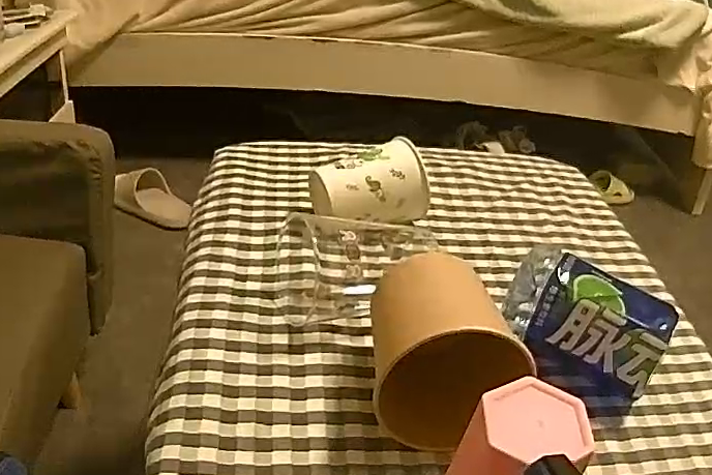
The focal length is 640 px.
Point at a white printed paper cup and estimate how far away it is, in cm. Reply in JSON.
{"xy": [379, 183], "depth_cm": 48.4}
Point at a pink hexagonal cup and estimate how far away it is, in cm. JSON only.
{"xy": [523, 421], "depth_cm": 24.0}
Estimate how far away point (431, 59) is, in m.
1.449
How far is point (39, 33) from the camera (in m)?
1.204
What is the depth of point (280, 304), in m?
0.438
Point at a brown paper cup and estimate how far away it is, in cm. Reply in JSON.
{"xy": [431, 369], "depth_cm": 37.3}
